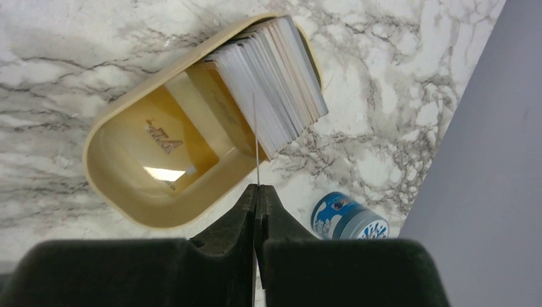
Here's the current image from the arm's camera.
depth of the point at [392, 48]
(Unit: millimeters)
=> 333 millimeters.
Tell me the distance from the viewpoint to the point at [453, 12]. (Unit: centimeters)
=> 37.2 centimeters.
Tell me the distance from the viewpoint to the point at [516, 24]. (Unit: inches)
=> 17.0 inches.
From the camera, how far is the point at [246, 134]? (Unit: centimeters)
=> 23.2 centimeters.
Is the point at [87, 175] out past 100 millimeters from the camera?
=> Yes.
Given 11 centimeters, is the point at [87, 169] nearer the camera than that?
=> No.
